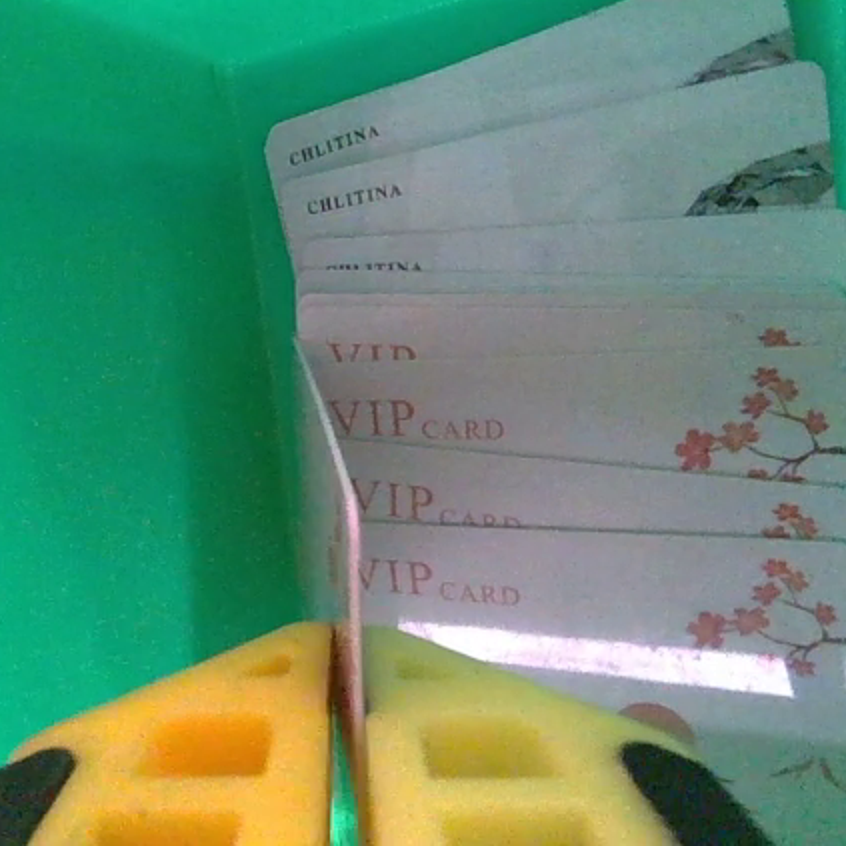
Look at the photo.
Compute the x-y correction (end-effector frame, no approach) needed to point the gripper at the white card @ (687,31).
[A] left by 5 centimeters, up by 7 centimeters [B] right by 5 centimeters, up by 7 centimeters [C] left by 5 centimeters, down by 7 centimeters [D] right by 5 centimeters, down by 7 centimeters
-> B
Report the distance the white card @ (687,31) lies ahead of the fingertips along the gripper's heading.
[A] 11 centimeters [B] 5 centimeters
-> B
